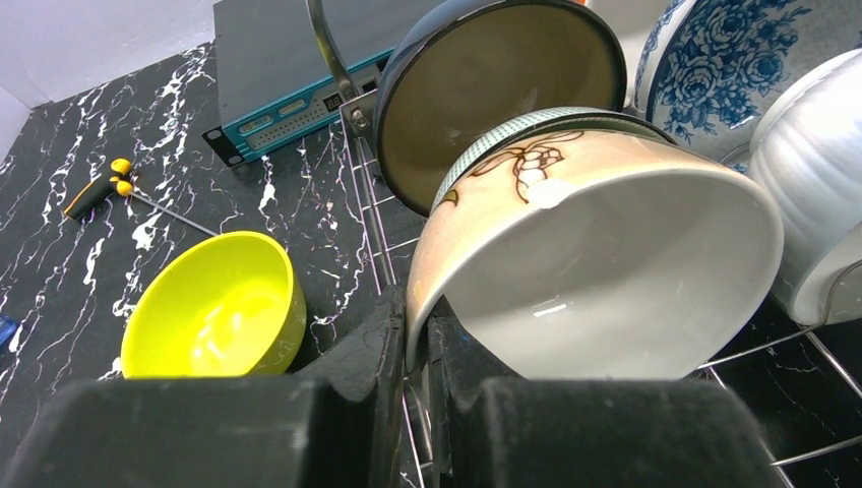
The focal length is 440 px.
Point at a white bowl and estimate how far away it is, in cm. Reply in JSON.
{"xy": [806, 142], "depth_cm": 13.7}
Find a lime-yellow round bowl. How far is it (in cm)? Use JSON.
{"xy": [217, 322], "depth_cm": 30.1}
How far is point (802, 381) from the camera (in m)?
0.20
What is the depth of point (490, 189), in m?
0.12
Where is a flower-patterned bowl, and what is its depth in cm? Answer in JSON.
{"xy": [731, 50], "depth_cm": 22.5}
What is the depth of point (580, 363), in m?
0.17
